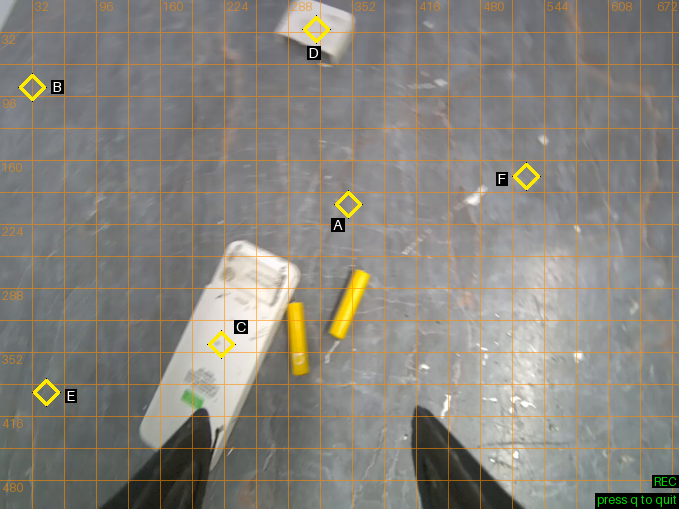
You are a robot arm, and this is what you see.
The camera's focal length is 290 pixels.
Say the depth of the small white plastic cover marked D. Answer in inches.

8.8

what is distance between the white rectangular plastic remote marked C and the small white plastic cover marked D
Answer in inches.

9.1

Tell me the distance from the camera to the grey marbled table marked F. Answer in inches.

7.8

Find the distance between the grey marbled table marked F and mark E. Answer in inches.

15.0

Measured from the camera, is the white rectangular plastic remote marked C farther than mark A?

Nope.

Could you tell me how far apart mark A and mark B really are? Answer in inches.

13.7

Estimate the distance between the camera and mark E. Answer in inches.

7.9

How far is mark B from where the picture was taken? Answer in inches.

10.4

